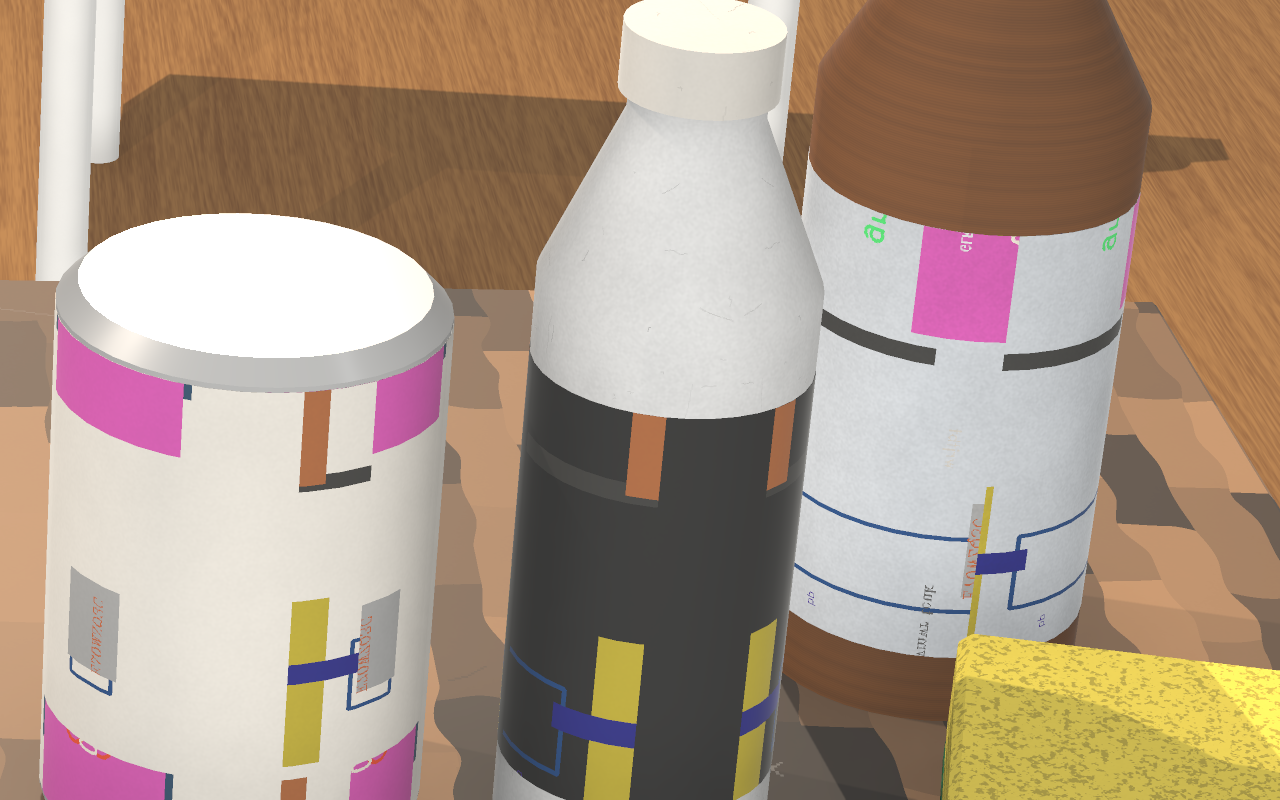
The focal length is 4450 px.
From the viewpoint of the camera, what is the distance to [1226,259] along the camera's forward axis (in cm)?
285.5

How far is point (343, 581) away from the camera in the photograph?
81.8 cm

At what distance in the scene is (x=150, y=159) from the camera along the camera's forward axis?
285.1cm

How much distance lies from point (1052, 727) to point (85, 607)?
0.619ft

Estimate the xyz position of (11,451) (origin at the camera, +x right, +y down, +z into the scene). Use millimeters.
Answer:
(-141, 12, 1002)

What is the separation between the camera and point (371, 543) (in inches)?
32.24

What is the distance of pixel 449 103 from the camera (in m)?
2.985

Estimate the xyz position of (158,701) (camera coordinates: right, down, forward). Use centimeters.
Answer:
(-8.9, 5.6, 82.4)

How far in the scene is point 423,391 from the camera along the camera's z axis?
816 mm

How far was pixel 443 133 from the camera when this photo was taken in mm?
2935

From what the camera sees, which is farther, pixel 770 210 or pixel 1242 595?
pixel 1242 595

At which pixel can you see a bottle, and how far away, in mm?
[664,435], 816 mm

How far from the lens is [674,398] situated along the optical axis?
0.813 m

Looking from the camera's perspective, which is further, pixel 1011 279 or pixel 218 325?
pixel 1011 279

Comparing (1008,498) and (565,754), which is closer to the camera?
(565,754)

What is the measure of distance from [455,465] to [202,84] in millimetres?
1991

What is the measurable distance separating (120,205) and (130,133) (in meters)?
0.121

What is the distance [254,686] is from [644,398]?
90mm
